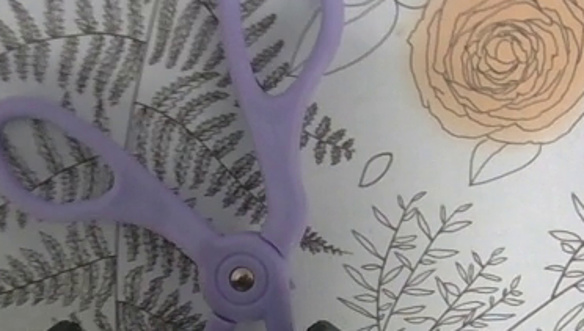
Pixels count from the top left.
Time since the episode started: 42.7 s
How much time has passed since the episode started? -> 42.7 seconds
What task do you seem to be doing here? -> I seem to be reaching for or handling a purple hand tool, but the exact task isn't clear.
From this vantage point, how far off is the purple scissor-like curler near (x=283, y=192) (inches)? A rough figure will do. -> Approximately 6 inches
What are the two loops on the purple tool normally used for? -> They are for putting fingers through to open and close the tool.
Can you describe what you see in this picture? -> A purple tool with two scissor-like loop handles and a metal pivot lies on a pale surface printed with dark ferns, leafy sprigs and a peach-coloured flower.
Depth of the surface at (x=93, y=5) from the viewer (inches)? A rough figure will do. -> Approximately 6 inches
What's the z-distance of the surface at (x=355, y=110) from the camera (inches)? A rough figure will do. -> Approximately 6 inches
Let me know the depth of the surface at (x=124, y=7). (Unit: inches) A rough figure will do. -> Approximately 6 inches
